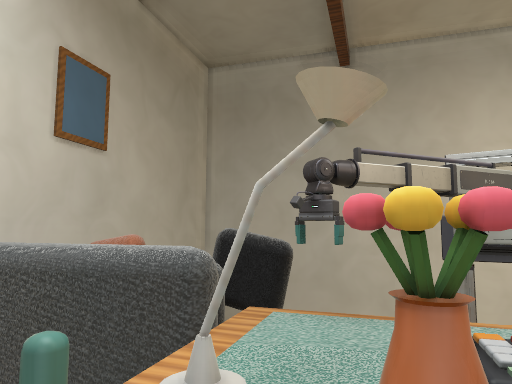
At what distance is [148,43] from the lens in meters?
3.16

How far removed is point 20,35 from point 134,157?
44.89 inches

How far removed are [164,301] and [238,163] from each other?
10.192 ft

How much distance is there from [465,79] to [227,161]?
249.0cm

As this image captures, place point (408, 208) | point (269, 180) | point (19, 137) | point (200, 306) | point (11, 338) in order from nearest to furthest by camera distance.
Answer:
1. point (408, 208)
2. point (269, 180)
3. point (200, 306)
4. point (11, 338)
5. point (19, 137)

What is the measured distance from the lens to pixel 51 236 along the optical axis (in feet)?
7.09

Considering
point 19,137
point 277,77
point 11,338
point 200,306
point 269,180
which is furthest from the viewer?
point 277,77

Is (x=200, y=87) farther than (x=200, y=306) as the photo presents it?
Yes

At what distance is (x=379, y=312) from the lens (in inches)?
137.50

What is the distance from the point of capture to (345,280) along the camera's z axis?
11.861ft

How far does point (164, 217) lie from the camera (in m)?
3.33

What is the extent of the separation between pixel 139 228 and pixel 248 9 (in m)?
2.07

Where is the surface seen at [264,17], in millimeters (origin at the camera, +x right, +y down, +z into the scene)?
(76, -1553, 3277)

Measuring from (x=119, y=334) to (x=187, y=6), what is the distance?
2859 millimetres

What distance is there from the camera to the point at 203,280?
1.05 meters

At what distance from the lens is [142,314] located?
1.06 meters

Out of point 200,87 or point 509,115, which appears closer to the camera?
point 509,115

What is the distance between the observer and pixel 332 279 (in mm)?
3654

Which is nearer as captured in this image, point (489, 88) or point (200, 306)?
point (200, 306)

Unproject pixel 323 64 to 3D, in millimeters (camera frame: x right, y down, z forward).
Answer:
(715, -1350, 3898)

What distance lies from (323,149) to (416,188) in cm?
356.1

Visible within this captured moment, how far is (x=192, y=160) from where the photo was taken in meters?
3.88

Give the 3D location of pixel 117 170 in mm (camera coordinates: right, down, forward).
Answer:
(-1030, -160, 2737)
